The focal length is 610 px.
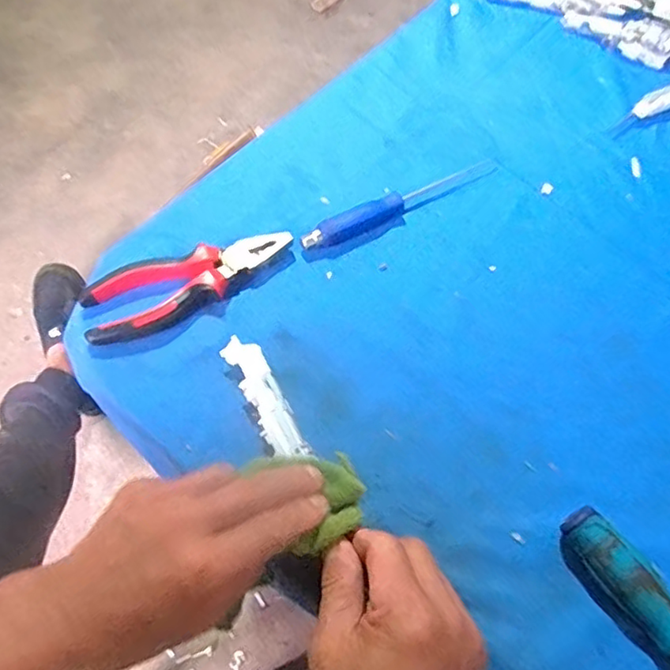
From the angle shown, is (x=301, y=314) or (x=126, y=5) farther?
(x=126, y=5)

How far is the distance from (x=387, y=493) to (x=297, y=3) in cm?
158.5

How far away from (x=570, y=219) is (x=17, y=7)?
1594mm

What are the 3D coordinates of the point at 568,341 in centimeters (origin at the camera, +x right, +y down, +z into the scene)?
(17.5, 0.5, 45.9)

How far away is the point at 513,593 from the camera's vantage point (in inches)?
14.62

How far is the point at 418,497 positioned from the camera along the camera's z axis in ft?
1.303

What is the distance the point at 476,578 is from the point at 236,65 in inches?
54.05

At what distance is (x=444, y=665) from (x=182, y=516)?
15.0 centimetres

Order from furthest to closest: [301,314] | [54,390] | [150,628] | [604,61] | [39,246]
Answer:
[39,246] → [54,390] → [604,61] → [301,314] → [150,628]

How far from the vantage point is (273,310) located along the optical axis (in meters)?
0.461

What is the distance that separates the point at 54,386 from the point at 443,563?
2.572 feet

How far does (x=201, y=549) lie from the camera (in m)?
0.296

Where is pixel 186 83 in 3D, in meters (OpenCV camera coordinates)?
(-0.345, -0.586, 1.422)

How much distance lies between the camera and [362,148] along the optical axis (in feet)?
1.775

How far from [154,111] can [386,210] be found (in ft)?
3.570

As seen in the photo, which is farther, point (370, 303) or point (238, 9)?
point (238, 9)

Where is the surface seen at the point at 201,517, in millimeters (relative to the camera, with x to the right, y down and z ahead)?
(-67, 92, 308)

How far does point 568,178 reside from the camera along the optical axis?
54.1cm

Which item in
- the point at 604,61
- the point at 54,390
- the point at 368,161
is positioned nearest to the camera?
the point at 368,161

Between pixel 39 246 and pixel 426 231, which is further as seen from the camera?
pixel 39 246

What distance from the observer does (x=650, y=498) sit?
41.6 centimetres

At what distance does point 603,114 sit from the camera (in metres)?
0.574

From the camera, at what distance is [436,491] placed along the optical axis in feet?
1.310
